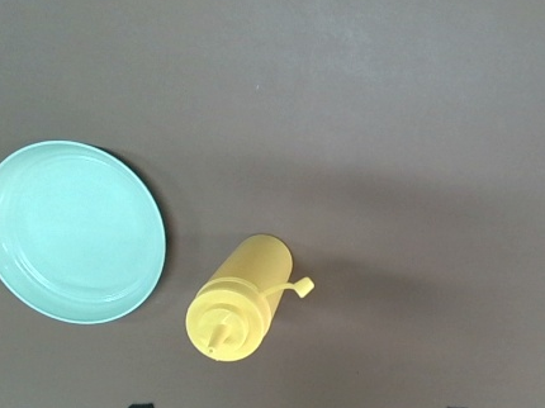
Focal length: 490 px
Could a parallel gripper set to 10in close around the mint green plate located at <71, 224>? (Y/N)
Y
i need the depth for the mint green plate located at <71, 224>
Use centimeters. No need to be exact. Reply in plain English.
In camera coordinates, the mint green plate located at <71, 224> has a depth of 53cm.
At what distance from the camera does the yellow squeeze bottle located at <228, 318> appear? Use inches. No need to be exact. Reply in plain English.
The yellow squeeze bottle located at <228, 318> appears at a camera distance of 15in.
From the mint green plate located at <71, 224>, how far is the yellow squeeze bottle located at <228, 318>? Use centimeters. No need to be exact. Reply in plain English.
The actual distance between the mint green plate located at <71, 224> and the yellow squeeze bottle located at <228, 318> is close to 27cm.
